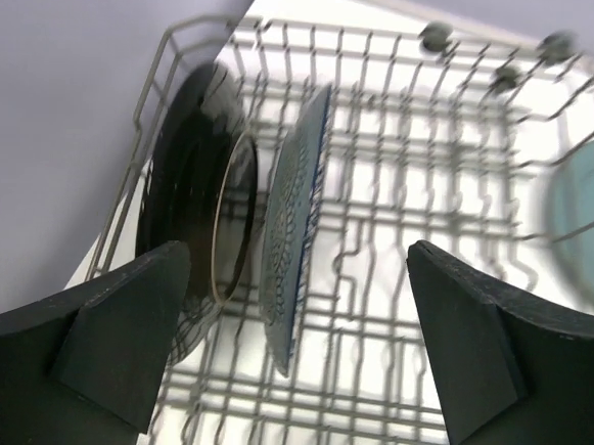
**Question:** What's the straight-line gap from fingertip to the dish rack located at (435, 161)?
**Answer:** 33.6 centimeters

**Question:** Exercise: find the lateral displacement from the fingertips to the teal plate located at (593, 186).
**Answer:** 30.9 centimeters right

**Question:** I need the approach-axis distance from the fingertips to the teal plate located at (593, 186).
**Answer:** 20.2 centimeters

